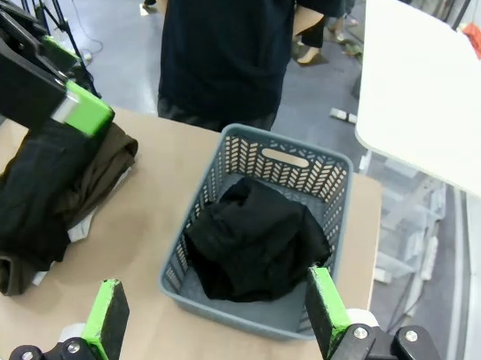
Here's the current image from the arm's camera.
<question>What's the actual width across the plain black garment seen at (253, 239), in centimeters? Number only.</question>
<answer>19.7</answer>
